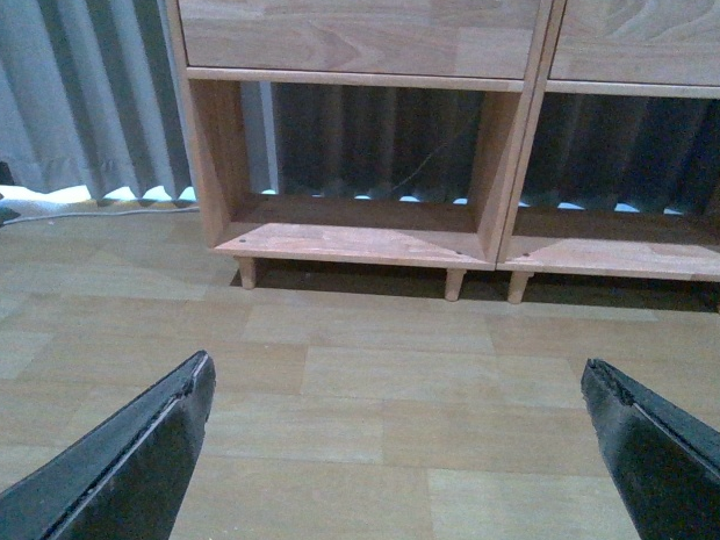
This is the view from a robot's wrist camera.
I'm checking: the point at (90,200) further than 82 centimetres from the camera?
Yes

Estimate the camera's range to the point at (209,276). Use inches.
~43.5 inches

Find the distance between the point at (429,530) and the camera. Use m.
~0.609 metres

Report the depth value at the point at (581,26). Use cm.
~74.1 centimetres

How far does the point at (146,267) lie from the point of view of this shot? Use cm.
~113.4 centimetres

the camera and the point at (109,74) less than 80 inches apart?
Yes

